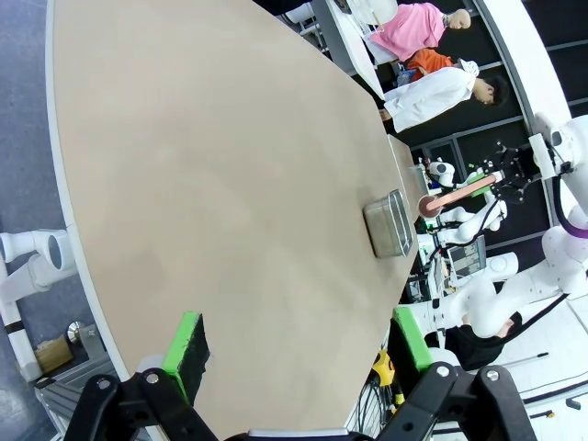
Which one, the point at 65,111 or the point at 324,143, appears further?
the point at 324,143

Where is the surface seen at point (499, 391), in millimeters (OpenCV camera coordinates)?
(64, 52, 81)

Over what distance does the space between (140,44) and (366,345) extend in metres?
0.473

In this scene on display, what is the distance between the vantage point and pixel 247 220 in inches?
11.62

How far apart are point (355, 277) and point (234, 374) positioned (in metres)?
0.305

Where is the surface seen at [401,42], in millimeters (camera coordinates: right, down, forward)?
(821, -1388, 2179)

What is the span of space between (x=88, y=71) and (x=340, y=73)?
728 millimetres

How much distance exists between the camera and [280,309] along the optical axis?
0.303 m

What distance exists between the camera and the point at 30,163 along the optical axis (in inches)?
32.87

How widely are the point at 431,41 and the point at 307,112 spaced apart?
2.284 m

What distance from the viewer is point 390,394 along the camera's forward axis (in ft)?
3.028

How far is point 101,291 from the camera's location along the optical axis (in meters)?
0.157

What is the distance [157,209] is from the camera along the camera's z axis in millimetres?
208

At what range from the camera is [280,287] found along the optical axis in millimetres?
313

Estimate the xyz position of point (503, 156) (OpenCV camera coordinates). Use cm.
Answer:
(40.5, -13.4, 54.9)

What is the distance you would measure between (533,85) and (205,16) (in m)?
4.460

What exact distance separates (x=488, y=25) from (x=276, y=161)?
469.9cm

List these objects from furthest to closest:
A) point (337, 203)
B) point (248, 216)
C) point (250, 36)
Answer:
point (337, 203) > point (250, 36) > point (248, 216)

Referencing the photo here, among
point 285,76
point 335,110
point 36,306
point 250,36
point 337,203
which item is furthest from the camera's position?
point 36,306

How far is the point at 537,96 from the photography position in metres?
3.140

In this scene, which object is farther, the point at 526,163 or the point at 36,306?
the point at 36,306

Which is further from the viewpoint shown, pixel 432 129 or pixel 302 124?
pixel 432 129

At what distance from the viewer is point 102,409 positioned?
0.078m
